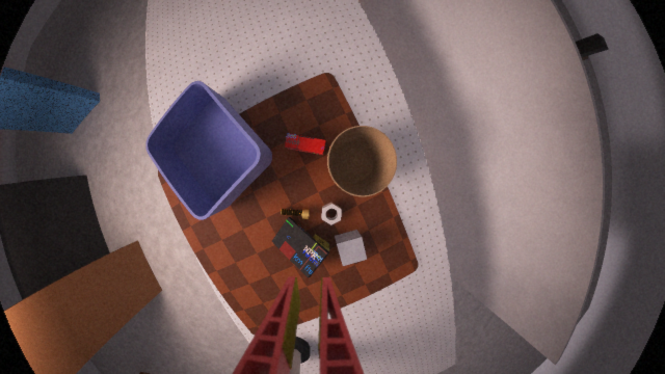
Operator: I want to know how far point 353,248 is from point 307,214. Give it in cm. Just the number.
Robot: 10
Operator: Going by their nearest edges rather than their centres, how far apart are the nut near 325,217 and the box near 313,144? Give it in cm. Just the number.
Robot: 8
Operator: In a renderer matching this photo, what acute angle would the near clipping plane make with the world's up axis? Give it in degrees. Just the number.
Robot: 83
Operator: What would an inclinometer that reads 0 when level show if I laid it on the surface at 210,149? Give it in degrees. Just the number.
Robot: 0
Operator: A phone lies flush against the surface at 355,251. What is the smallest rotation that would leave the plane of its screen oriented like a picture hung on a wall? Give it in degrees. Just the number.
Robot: 90
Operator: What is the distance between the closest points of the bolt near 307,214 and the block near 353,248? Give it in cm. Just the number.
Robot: 6
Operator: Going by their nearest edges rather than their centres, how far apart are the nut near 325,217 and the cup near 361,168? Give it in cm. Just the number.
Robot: 4
